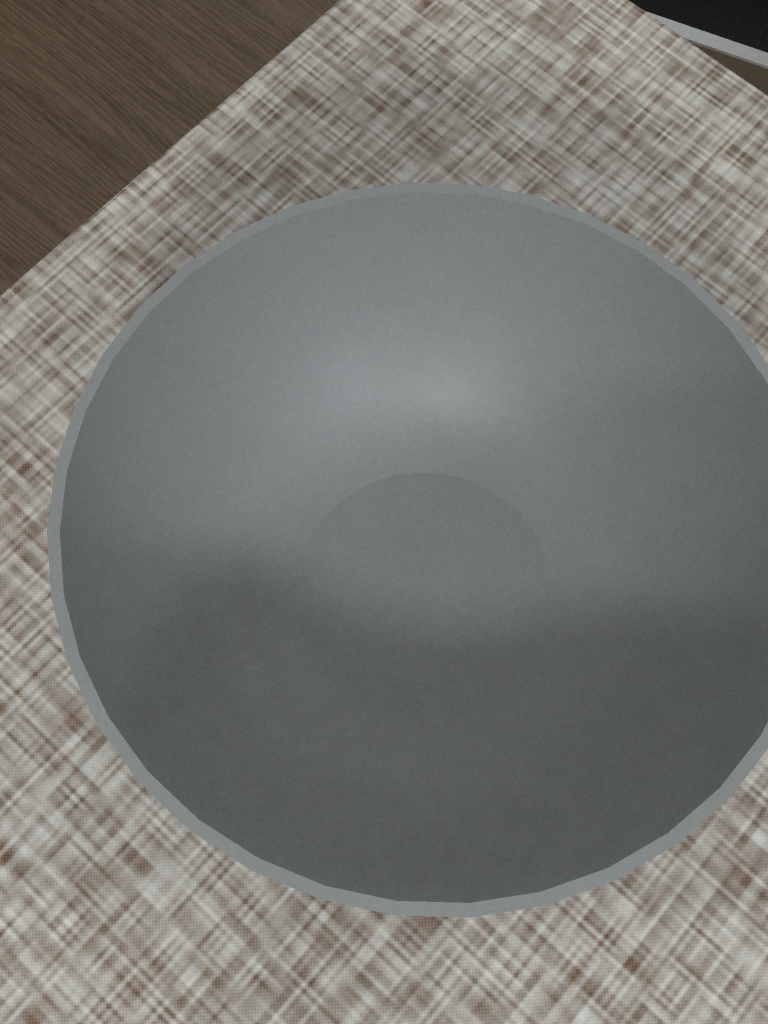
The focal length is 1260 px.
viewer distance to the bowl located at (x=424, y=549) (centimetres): 37.2
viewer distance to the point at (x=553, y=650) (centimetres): 36.1
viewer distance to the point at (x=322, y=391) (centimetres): 37.2
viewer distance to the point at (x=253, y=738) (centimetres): 33.6
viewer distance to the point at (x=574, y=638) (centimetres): 36.1
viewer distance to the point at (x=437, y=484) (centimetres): 37.9
